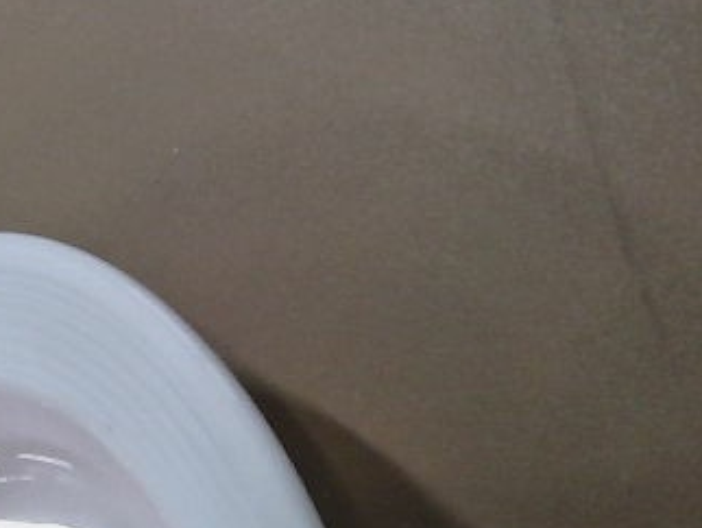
> Find the depth of the spot at pixel (626, 173). No need to be exact.
Approx. 16 centimetres
> the camera and the spot at pixel (559, 64) less than 23 centimetres apart? (yes/no)
Yes
> Estimate how far the spot at pixel (284, 424) lies from the spot at pixel (559, 64) in the physical scene. No need to be exact.
Approx. 8 centimetres
